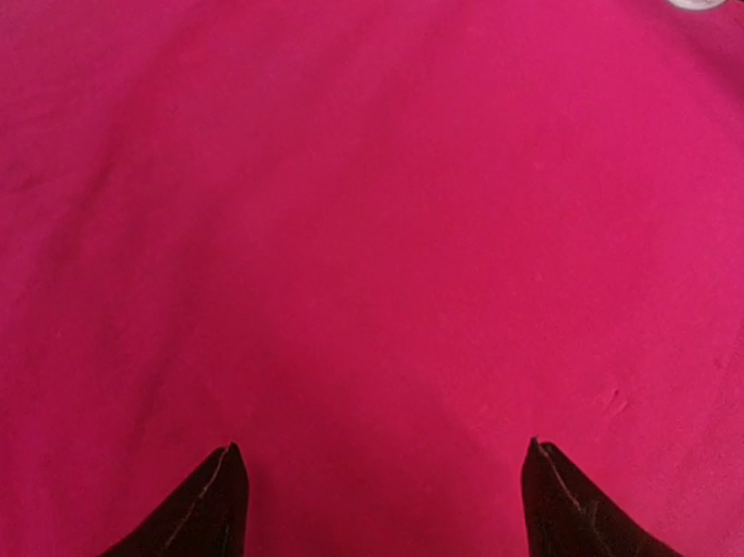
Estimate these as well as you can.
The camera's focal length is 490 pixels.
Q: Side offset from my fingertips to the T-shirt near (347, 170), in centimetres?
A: About 1.1 centimetres left, I think.
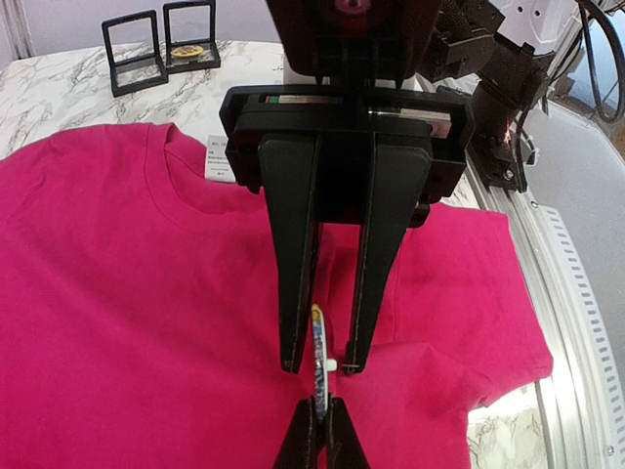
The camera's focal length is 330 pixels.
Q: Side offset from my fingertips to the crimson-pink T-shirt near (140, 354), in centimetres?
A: About 10.7 centimetres left, I think.
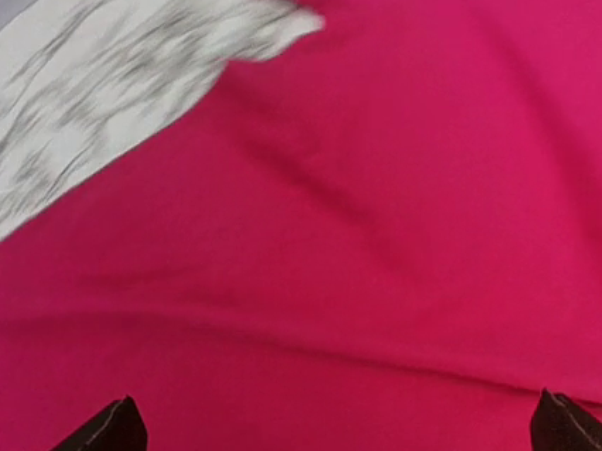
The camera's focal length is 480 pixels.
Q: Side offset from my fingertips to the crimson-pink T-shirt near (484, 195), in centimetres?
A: About 7.6 centimetres right, I think.
